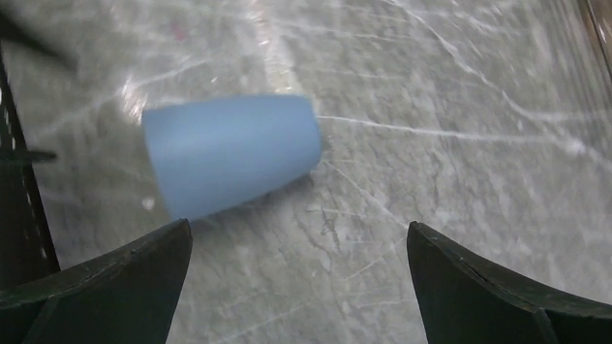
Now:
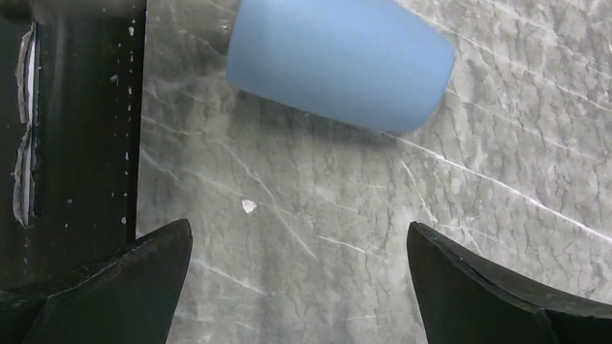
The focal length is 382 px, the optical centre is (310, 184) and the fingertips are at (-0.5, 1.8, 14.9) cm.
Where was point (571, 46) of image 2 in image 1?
[353, 4]
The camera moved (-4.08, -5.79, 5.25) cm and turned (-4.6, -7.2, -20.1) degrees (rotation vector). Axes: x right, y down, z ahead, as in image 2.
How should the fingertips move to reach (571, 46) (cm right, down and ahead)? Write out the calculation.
In image 1: (353, 4)
Lens distortion: small
Without the rotation = (353, 4) rotated by (4.6, 7.2, 20.1) degrees = (475, -4)
Shift in x = 475 - 571 = -96 px
Pixels from centre = 475 - 310 = 165 px
Depth = (focal length * move right - pixels from centre * move ahead) / shift = (382 * (-4.08) - 165 * 5.25) / (-96) = (-1558.56 - 866.25) / (-96) = -2424.81 / (-96) = 25.3 cm
Right of the camera: about 17.6 cm
Down from the camera: about -9.2 cm
Offset = (right, down, depth) - fingertips = (17.6, -9.2, 25.3) - (-0.5, 1.8, 14.9) = (18.1, -11.0, 10.4) cm
Between the fingers? no
